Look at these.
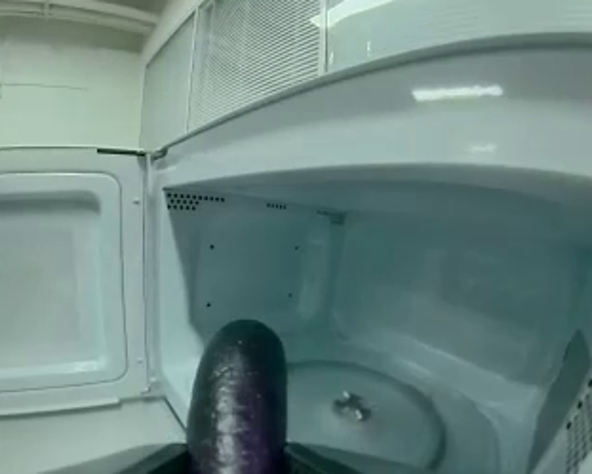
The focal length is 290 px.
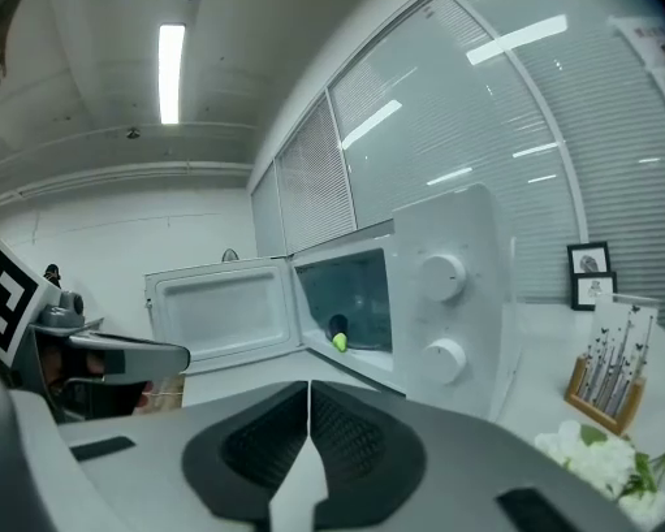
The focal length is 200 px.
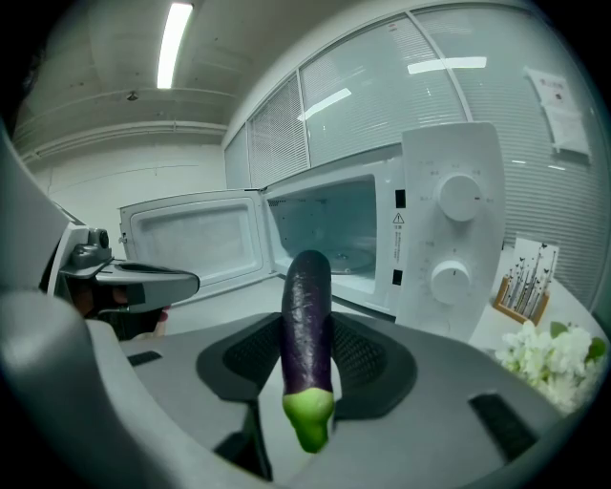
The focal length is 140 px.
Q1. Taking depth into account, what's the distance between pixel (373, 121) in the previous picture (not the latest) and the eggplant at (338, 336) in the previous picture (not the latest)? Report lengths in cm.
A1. 122.1 cm

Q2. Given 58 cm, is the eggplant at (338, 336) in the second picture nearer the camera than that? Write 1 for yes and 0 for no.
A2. 1

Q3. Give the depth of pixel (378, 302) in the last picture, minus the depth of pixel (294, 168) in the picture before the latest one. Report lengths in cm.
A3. -159.1 cm

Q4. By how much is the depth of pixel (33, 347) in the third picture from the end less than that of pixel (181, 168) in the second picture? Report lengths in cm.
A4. 201.8 cm

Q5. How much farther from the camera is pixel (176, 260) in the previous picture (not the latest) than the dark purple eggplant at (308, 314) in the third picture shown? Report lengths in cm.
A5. 224.3 cm

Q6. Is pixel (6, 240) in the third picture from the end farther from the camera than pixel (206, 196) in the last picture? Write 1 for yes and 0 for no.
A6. 0

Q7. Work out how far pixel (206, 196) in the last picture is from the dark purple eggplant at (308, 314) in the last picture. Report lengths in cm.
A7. 33.3 cm

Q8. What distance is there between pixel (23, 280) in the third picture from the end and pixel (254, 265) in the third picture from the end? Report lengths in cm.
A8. 23.7 cm

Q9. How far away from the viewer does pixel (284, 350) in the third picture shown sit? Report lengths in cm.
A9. 9.0 cm

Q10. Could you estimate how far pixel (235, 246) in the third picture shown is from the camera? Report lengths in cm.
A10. 34.7 cm

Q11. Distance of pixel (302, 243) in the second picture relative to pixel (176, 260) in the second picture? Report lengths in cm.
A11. 203.9 cm

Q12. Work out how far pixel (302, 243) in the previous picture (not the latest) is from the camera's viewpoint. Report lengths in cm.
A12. 181.8 cm

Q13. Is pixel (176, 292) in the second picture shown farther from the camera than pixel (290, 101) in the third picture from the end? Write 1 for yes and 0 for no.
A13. 1

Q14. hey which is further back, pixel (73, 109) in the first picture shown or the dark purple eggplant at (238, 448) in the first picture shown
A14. pixel (73, 109) in the first picture shown

